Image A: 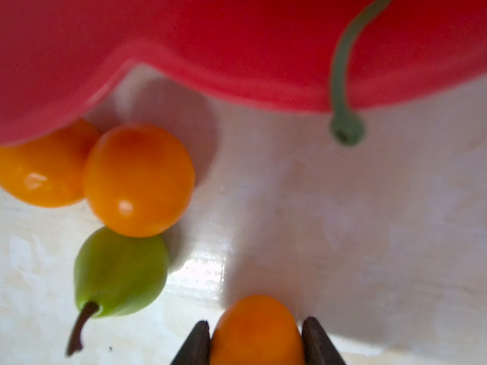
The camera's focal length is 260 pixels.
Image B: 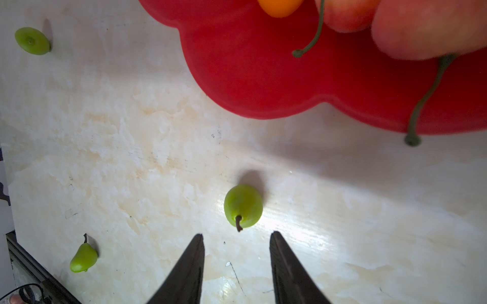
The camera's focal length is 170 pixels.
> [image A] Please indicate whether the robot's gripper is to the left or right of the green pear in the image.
Right
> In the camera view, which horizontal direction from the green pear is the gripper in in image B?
Right
